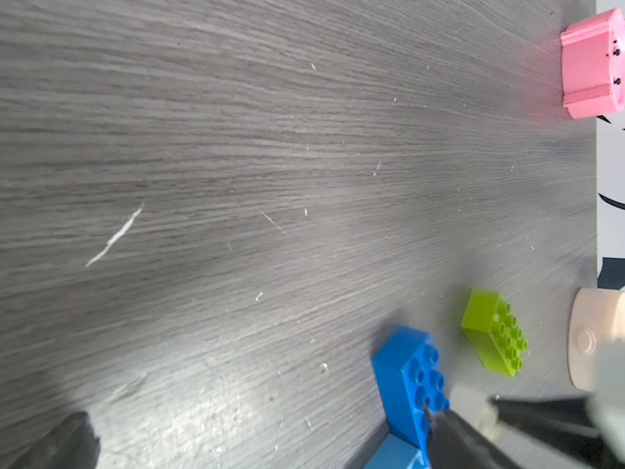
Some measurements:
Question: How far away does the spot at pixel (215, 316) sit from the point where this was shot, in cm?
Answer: 12.4 centimetres

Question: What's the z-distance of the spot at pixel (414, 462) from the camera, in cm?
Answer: 18.9 centimetres

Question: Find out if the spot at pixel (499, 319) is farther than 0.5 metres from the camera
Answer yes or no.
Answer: No

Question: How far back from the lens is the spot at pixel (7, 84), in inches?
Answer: 3.1 inches

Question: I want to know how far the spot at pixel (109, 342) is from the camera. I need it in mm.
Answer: 97 millimetres

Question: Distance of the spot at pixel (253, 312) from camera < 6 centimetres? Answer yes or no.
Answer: No

